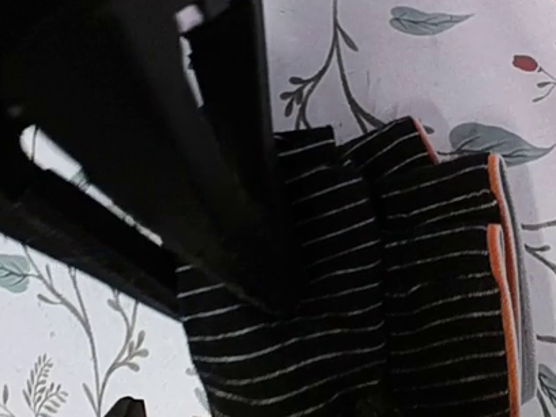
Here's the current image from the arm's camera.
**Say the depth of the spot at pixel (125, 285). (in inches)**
3.3 in

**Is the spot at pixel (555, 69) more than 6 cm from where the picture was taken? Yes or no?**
Yes

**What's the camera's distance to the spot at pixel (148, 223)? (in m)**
0.066 m

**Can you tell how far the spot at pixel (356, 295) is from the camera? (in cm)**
9.9 cm

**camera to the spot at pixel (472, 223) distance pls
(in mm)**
91 mm

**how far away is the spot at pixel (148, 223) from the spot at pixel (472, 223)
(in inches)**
2.6 in

